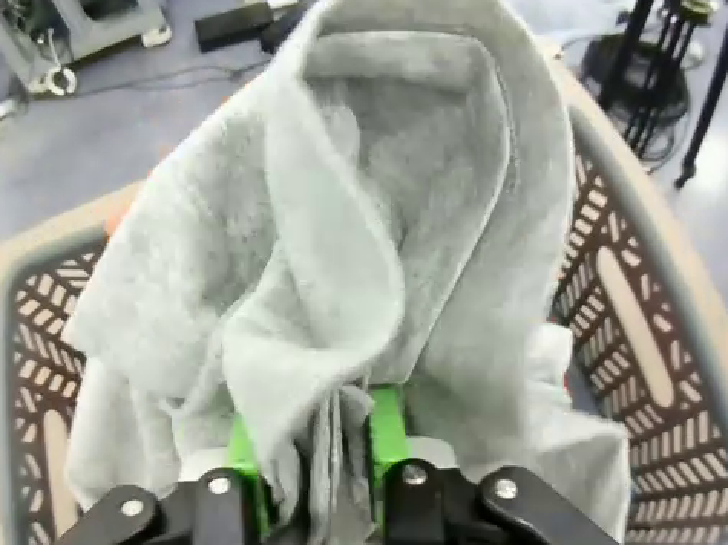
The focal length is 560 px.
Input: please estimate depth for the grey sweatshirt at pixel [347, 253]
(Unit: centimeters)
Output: 10.5 centimeters.
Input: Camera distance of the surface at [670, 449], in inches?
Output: 8.9 inches.
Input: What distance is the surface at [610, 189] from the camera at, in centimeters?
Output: 24.0 centimeters.
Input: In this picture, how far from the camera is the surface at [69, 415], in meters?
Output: 0.262 meters.
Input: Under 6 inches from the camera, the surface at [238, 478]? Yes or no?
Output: Yes.
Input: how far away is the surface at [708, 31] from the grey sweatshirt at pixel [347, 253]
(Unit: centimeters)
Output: 221.2 centimeters.
